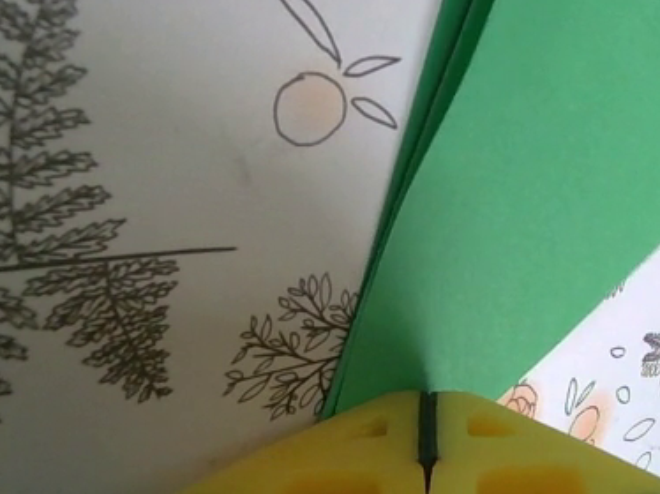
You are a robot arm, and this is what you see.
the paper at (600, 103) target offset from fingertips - 2.6 centimetres right, 3.7 centimetres up, 2.5 centimetres forward.
